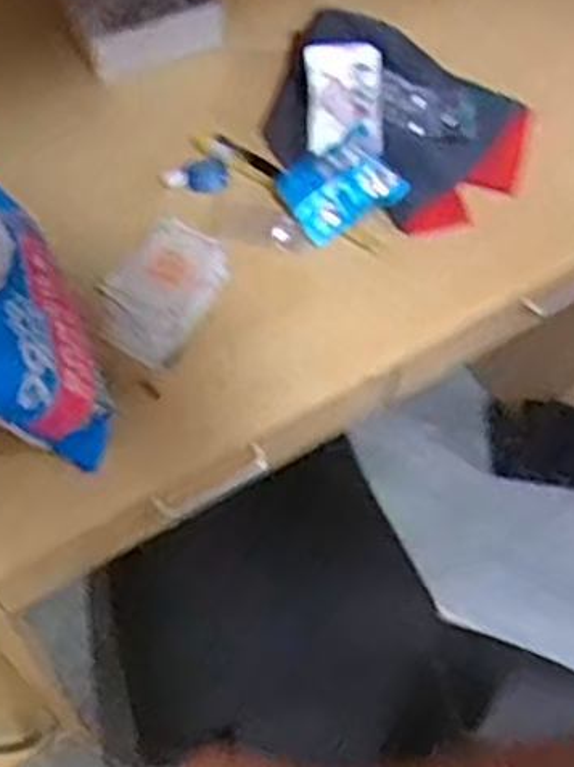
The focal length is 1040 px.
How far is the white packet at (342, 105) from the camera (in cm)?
86.2
